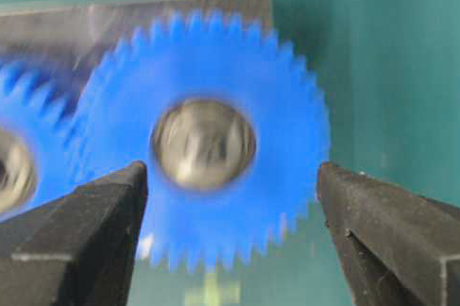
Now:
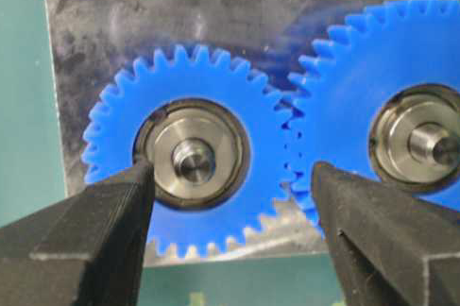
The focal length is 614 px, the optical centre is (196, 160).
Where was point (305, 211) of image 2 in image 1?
hidden
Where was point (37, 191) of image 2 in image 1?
out of view
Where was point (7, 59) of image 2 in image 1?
out of view
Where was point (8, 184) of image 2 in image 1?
out of view
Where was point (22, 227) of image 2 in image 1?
on the gripper
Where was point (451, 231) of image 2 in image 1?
on the gripper
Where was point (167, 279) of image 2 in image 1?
hidden
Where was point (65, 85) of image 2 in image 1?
out of view
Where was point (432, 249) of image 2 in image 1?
on the gripper
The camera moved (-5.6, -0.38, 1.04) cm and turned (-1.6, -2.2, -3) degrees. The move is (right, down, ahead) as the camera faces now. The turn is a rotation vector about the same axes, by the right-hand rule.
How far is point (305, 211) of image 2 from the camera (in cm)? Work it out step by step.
Same point in image 1: hidden, so can't triangulate
Depth by eye ≈ 18.7 cm
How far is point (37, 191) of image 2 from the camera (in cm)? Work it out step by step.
Same point in image 1: out of view, so can't triangulate
Depth by eye ≈ 24.3 cm
